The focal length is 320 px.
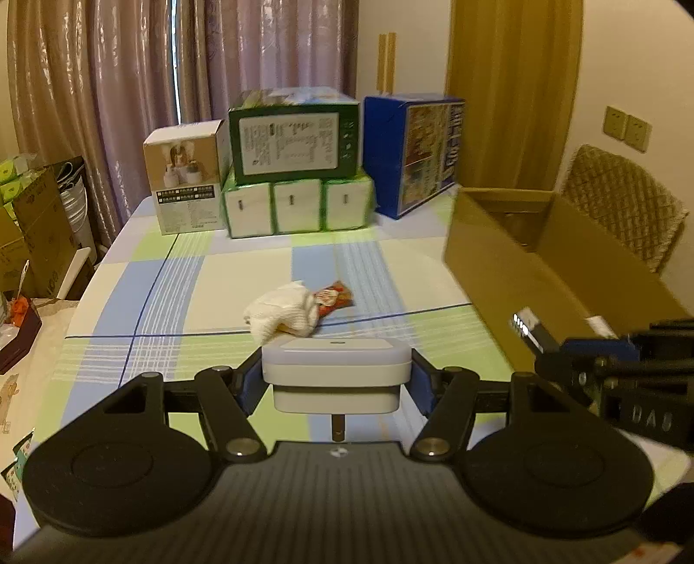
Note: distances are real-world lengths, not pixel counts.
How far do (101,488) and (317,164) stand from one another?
1.666 feet

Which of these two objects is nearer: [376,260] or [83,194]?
[376,260]

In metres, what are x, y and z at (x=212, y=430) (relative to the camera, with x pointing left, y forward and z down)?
(0.029, 0.064, 0.036)

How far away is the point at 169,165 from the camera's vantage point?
1.543 ft

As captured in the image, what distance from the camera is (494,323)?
1.220 ft

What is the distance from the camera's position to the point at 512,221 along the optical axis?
1.559ft

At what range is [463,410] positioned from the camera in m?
0.074

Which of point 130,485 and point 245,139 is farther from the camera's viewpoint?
point 245,139

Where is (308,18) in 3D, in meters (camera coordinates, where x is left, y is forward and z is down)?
(0.136, 1.110, -1.150)

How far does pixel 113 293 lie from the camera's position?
1.368 ft

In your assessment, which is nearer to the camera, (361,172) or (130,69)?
(361,172)

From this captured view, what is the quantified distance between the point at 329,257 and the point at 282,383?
0.393 metres

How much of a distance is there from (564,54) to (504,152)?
0.409 m

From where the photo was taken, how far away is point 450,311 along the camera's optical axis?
1.377ft

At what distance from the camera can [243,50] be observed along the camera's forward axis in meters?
1.125

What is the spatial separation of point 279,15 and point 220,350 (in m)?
1.389

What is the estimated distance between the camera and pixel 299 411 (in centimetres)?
12.4

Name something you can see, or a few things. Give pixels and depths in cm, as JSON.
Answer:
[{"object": "white plug adapter", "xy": [335, 373], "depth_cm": 11.9}]
